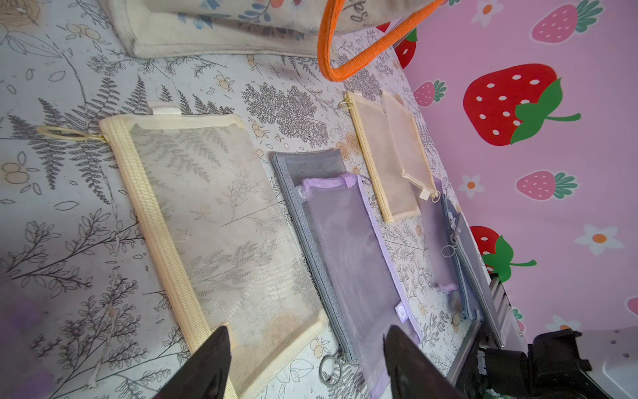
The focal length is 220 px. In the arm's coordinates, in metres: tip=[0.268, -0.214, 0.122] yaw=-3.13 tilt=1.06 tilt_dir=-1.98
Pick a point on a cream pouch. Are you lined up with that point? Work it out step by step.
Cream pouch: at (213, 223)
Going straight down, the gripper lands at: (228, 328)
Offset right in the picture ≈ -0.027 m
Offset up in the picture ≈ 0.077 m
Picture right, in the arm's axes = (cos(yaw), sin(yaw)) = (cos(-3.13), sin(-3.13)) = (-1.000, -0.012)
Picture up, in the arm's axes = (-sin(yaw), cos(yaw)) = (0.012, -1.000)
Move = offset right · picture right + offset up · picture up = -0.027 · (-1.000, -0.012) + 0.077 · (0.012, -1.000) = (0.028, -0.077) m
Target = tip + move = (0.268, -0.214) + (0.028, -0.077) = (0.296, -0.291) m
Length of the move = √(0.028² + (-0.077)²) = 0.082 m
Lined up (within 0.02 m)? 0.082 ≥ 0.02, so no
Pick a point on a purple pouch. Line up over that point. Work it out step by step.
Purple pouch: at (348, 249)
Going straight down, the gripper lands at: (228, 328)
Offset right in the picture ≈ 0.136 m
Offset up in the picture ≈ 0.081 m
Picture right, in the arm's axes = (cos(yaw), sin(yaw)) = (cos(-3.13), sin(-3.13)) = (-1.000, -0.012)
Picture up, in the arm's axes = (-sin(yaw), cos(yaw)) = (0.012, -1.000)
Move = offset right · picture right + offset up · picture up = 0.136 · (-1.000, -0.012) + 0.081 · (0.012, -1.000) = (-0.135, -0.083) m
Target = tip + move = (0.268, -0.214) + (-0.135, -0.083) = (0.133, -0.297) m
Length of the move = √((-0.135)² + (-0.083)²) = 0.158 m
Lined up before the move (within 0.02 m)? 0.158 ≥ 0.02, so no
